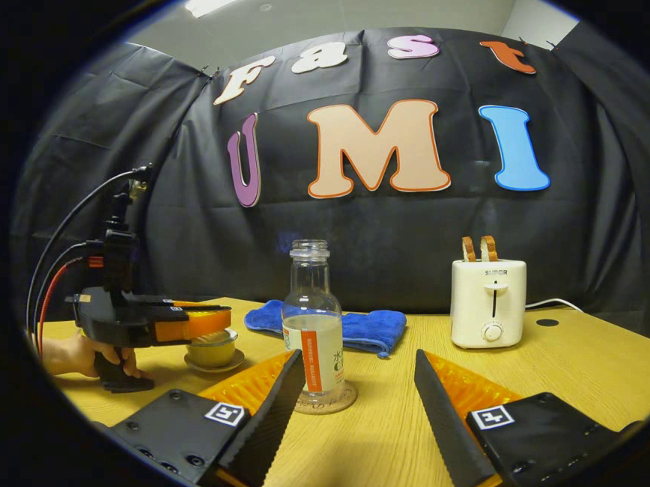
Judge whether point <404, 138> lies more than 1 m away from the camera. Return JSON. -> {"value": false}
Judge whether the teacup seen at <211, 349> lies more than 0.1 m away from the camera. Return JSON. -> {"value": true}
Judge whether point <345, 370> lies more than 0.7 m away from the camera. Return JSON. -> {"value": false}
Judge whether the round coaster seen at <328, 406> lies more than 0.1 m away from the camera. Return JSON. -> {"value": true}
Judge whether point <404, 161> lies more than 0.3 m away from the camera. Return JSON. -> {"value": true}
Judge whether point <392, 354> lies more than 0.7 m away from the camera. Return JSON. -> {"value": false}
